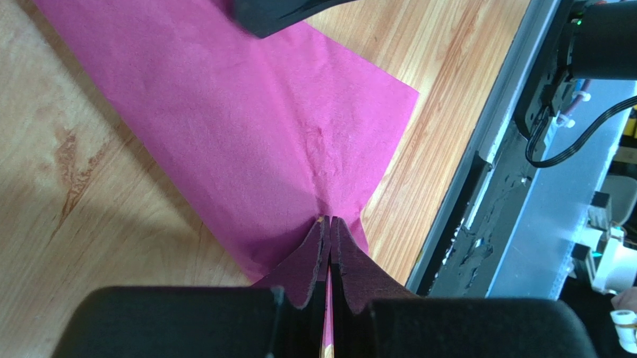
Which is closer to the camera if you compare the paper napkin at (250, 132) and the point at (523, 113)? Answer: the paper napkin at (250, 132)
So how far away from us is the point at (37, 333) in this picture in cm? Answer: 10cm
Under 7cm from the camera, the point at (122, 221)? Answer: no
Distance between the paper napkin at (250, 132) and the point at (384, 43) please
(in cm) Answer: 9cm
How far is the point at (258, 168) from where the picture was taken in cm? Answer: 12cm
